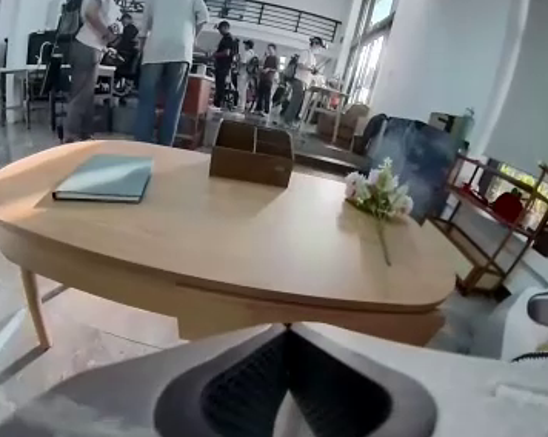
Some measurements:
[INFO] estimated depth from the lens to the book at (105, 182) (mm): 351
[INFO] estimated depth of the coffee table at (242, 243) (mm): 320
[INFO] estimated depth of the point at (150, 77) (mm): 1442
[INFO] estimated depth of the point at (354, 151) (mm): 2751
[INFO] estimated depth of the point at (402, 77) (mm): 2302
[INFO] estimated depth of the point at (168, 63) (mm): 1443
